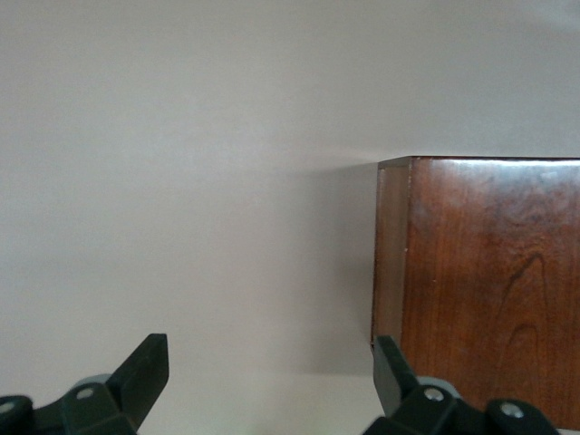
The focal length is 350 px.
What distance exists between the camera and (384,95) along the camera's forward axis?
1.988 ft

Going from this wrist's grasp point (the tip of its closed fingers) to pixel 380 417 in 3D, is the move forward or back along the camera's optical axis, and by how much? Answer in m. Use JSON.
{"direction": "back", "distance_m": 0.066}

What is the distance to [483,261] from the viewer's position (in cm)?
42.4

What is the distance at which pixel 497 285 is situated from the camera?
1.397 ft

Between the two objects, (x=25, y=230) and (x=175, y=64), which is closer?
(x=175, y=64)

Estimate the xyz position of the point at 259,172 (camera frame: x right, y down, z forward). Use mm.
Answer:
(-60, -88, 636)

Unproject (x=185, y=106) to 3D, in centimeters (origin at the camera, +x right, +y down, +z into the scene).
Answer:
(-19.3, -20.6, 62.8)

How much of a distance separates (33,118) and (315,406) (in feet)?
2.52

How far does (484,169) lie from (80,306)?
0.74 m

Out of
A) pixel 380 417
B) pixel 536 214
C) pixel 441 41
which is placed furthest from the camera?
pixel 441 41

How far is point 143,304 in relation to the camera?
0.68 m

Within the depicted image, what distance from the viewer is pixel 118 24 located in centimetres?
61.7

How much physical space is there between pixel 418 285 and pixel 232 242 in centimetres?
35.0

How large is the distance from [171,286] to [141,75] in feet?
1.29

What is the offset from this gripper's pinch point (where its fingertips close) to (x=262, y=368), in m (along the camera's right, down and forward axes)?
(-0.049, 0.225, 0.519)

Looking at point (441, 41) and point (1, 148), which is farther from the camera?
point (1, 148)

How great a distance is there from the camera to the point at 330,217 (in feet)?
2.09

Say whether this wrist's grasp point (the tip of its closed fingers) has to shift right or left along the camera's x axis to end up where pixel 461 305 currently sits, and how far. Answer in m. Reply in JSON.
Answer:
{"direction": "right", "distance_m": 0.219}

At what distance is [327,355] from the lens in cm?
67.2

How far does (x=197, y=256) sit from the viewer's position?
0.66 m

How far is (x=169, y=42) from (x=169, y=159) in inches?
8.11

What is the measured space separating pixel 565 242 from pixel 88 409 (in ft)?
1.63

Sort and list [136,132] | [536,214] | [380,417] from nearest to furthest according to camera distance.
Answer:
[380,417] < [536,214] < [136,132]

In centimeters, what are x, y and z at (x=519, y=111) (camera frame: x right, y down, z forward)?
(38.9, -18.8, 59.6)

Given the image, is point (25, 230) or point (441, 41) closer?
point (441, 41)

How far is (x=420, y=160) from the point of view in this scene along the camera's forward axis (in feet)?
1.36

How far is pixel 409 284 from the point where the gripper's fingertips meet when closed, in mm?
310
